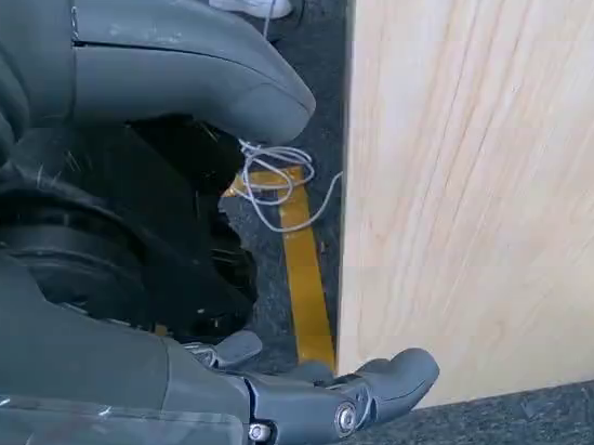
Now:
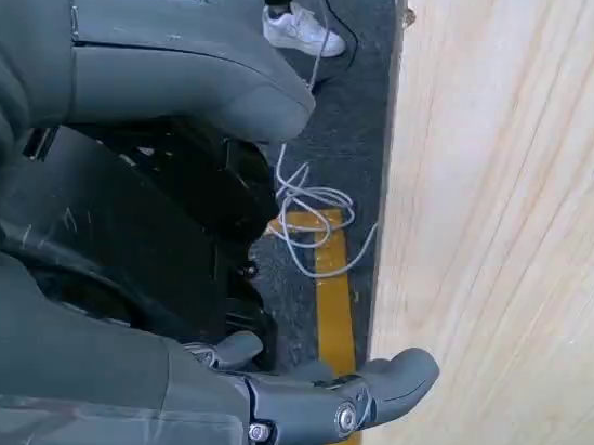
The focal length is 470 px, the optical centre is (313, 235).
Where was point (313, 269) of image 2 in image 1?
[279, 224]
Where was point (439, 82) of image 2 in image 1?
[388, 15]
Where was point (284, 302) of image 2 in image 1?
[254, 257]
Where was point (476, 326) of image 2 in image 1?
[431, 236]
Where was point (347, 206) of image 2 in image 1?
[307, 163]
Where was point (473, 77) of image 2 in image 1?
[414, 10]
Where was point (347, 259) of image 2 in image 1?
[311, 212]
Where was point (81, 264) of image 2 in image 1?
[89, 200]
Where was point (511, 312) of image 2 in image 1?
[458, 220]
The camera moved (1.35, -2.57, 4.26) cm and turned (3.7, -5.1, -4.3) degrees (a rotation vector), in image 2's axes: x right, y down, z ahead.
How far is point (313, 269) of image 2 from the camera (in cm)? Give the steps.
Match in image 1: (279, 224)
Lens distortion: small
Without the rotation = (279, 224) rotated by (-3.7, 5.1, 4.3) degrees = (321, 253)
Parallax in y = 253 - 269 = -16 px
Pixels from centre = 253 - 235 = 18 px
Depth = (focal length * move down - pixels from centre * move ahead) / parallax = (470 * (-2.57) - 18 * 4.26) / (-16) = (-1207.9 - 76.68) / (-16) = -1284.58 / (-16) = 80.3 cm
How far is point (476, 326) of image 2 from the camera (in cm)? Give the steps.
Match in image 1: (431, 236)
Lens distortion: small
Without the rotation = (431, 236) rotated by (-3.7, 5.1, 4.3) degrees = (475, 278)
Parallax in y = 278 - 326 = -48 px
Pixels from centre = 278 - 235 = 43 px
Depth = (focal length * move down - pixels from centre * move ahead) / parallax = (470 * (-2.57) - 43 * 4.26) / (-48) = (-1207.9 - 183.18) / (-48) = -1391.08 / (-48) = 29.0 cm
